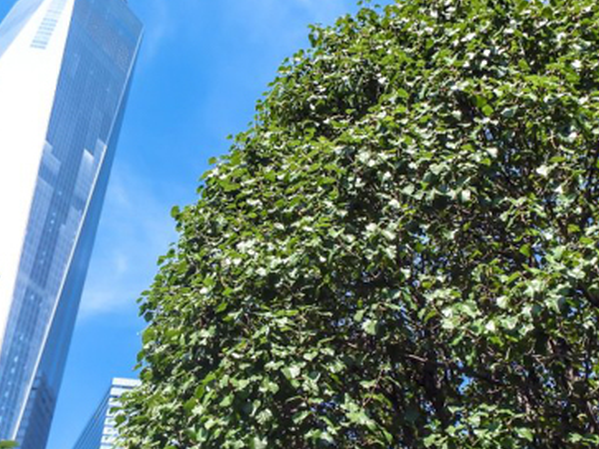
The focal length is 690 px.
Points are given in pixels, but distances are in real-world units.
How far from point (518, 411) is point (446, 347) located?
107 cm

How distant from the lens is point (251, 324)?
24.9ft

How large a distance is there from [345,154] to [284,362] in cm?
291

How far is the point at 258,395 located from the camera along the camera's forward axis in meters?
6.89

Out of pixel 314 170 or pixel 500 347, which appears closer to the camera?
pixel 500 347

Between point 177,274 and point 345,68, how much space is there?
4114mm

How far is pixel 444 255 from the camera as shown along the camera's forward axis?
8.11 meters

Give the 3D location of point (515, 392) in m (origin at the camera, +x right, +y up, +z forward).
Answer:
(2.27, -1.75, 6.94)

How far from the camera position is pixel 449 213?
27.0 ft

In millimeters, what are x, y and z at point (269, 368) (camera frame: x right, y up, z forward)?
(-293, -1446, 6791)

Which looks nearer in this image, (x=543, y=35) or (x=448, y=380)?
(x=448, y=380)

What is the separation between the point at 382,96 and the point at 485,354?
3.96 m

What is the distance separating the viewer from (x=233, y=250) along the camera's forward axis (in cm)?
835

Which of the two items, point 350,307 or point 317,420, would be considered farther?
point 350,307

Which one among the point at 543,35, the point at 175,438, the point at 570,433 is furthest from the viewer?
the point at 543,35

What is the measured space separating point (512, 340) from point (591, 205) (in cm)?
208

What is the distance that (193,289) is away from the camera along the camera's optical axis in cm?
856

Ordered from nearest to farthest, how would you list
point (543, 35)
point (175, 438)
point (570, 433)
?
point (570, 433)
point (175, 438)
point (543, 35)

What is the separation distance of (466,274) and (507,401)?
1.50 m

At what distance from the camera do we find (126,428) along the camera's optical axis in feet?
30.8

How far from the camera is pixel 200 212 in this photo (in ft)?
33.2

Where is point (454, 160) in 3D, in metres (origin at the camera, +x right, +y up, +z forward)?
(1.80, 0.72, 7.93)

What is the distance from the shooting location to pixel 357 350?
297 inches
